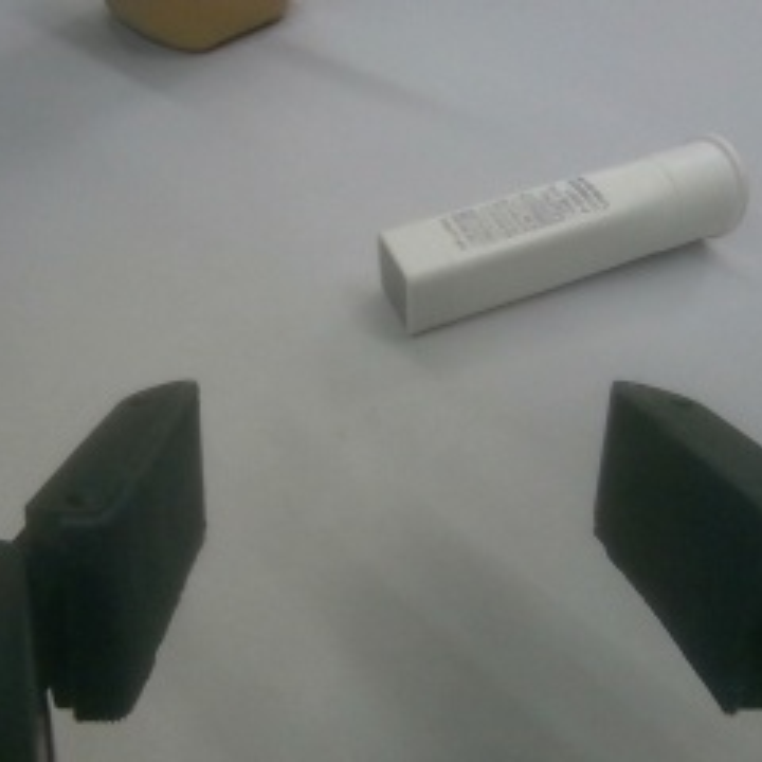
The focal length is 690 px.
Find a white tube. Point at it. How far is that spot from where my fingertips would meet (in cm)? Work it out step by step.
Where the fingertips would meet: at (396, 421), depth ≈ 11.2 cm
White tube: at (493, 252), depth ≈ 15.8 cm
Forward = object depth − fingertip depth = 15.8 − 11.2 = 4.6 cm
Right of the fingertips ≈ 2.6 cm
Down from the fingertips ≈ -3.6 cm
Straight-line distance = √(forward² + right² + down²) = √(4.6² + 2.6² + (-3.6)²) = 6.4 cm
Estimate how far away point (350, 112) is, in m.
0.235
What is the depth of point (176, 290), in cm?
18.5
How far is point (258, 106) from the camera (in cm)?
24.1
